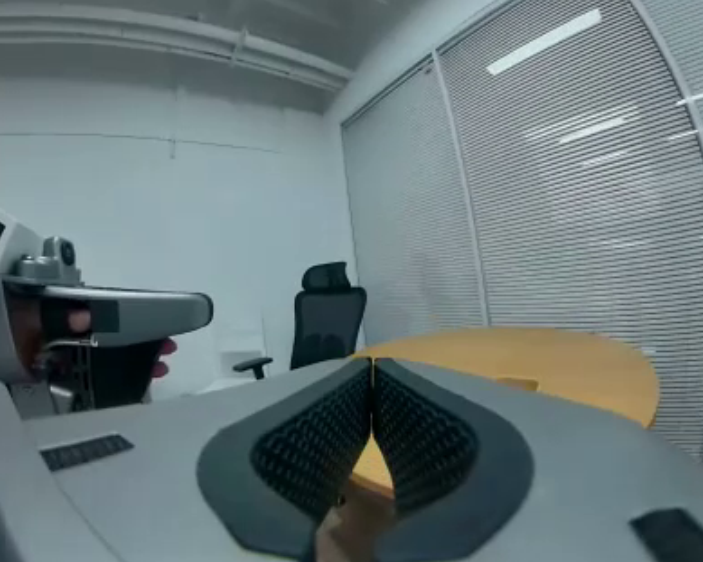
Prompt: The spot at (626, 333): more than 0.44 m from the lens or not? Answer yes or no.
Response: yes

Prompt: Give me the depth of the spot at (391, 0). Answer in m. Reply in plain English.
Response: Its depth is about 1.25 m.

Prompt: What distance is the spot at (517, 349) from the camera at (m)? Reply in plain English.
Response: Maybe 0.85 m.

